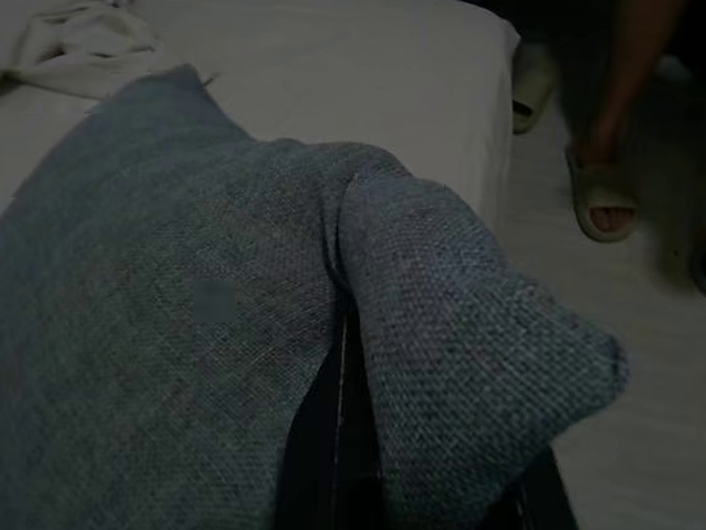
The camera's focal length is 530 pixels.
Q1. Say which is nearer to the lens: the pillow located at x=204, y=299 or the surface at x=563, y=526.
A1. Of the pillow located at x=204, y=299 and the surface at x=563, y=526, the lower depth value goes to the surface at x=563, y=526.

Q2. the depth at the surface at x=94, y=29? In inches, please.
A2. Along the camera's viewing axis, the surface at x=94, y=29 is 28 inches out.

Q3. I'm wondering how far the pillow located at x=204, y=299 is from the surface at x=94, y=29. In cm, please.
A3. The segment joining the surface at x=94, y=29 and the pillow located at x=204, y=299 has a length of 76 centimeters.

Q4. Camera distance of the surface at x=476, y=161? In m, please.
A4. The distance between the lens and the surface at x=476, y=161 is 0.58 meters.

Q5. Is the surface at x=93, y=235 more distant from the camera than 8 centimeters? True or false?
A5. true

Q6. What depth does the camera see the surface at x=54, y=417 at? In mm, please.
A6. The surface at x=54, y=417 has a depth from the camera of 103 millimeters.

